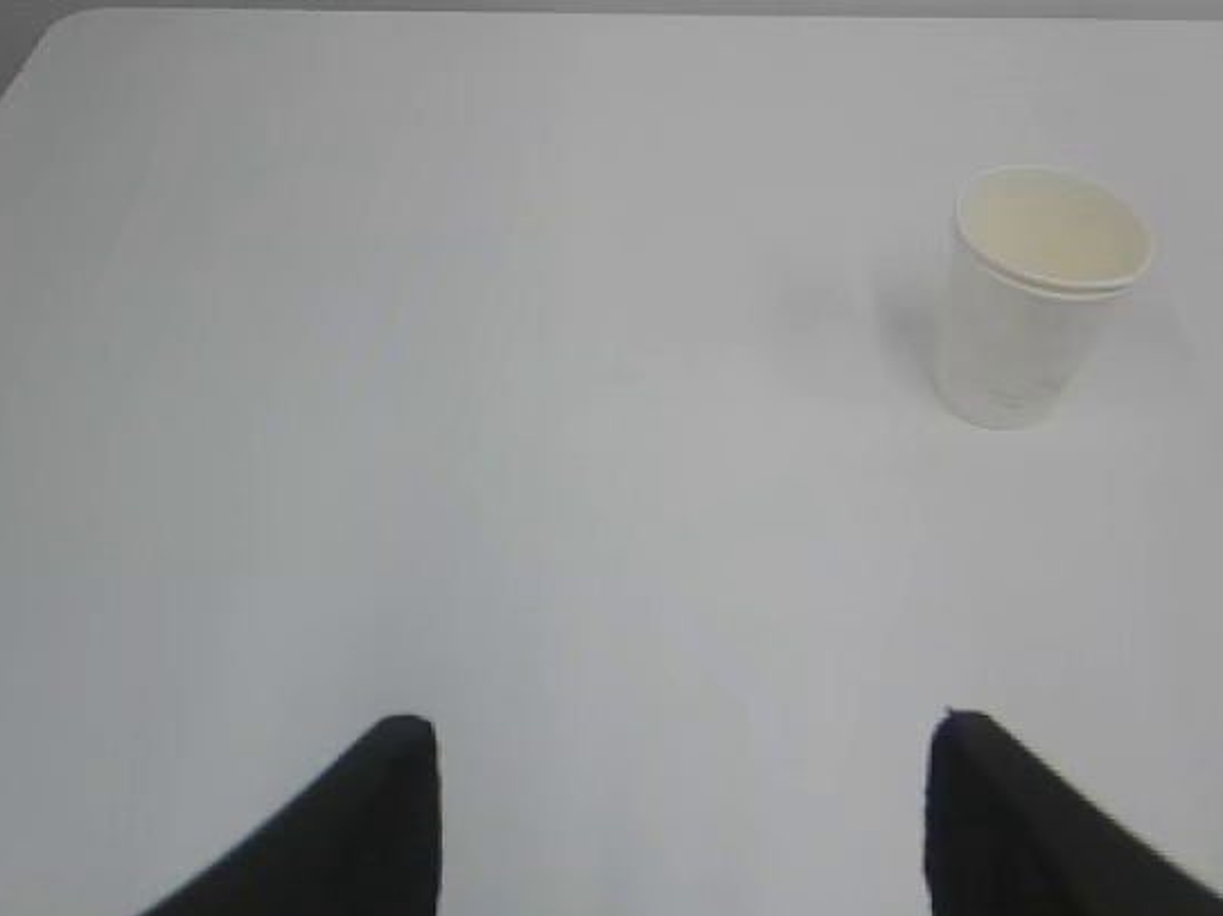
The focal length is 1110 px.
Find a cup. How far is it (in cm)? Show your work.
Position in the image: (1052, 247)
Opposite edges: (952, 250), (1095, 341)
Apparent size = √((1095 - 952)² + (341 - 250)²) = 169 px
Real size ≈ 6.6 cm
Distance = focal length · real size / apparent size = 1110 · 6.6 / 169 = 43.3 cm
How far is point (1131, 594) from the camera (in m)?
0.426
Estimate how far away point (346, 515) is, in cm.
44.4
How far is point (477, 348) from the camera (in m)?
0.506
